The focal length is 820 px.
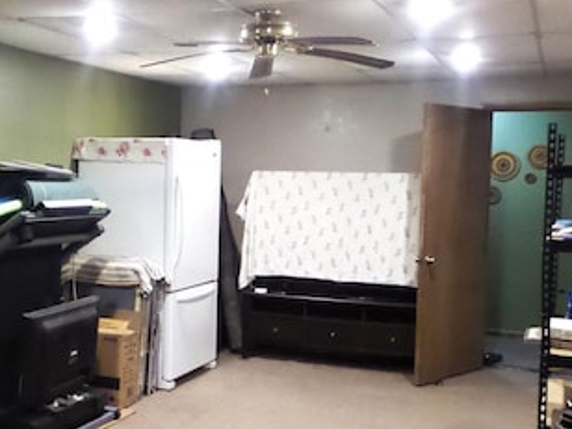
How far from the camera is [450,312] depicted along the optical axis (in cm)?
590

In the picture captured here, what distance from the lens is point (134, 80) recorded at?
6203 millimetres

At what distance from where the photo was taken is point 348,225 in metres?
6.13

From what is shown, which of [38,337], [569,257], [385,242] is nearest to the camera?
[38,337]

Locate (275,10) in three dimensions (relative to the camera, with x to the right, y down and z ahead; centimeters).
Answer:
(-5, -89, 363)

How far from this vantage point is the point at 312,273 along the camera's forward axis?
20.3 feet

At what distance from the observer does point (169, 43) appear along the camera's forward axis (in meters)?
4.56

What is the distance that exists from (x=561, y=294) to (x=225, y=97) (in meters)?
3.49

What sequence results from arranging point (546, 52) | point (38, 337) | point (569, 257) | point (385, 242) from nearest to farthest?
point (38, 337) → point (546, 52) → point (385, 242) → point (569, 257)

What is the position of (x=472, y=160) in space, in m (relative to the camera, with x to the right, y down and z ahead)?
(1.31, -0.38, 6.08)

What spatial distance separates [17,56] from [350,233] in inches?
106

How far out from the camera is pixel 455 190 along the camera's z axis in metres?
5.94

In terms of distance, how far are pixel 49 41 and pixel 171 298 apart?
177 cm

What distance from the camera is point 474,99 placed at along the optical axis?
6.27m

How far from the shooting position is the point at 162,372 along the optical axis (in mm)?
5233

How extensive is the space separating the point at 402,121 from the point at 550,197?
341 centimetres

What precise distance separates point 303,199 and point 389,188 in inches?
24.8

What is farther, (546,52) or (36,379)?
(546,52)

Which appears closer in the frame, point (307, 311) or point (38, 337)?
point (38, 337)

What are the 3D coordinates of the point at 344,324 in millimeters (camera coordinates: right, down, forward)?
(415, 795, 6048)

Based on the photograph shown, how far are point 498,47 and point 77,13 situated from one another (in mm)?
2354

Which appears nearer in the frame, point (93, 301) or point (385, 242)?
point (93, 301)

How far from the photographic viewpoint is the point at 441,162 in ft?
19.0
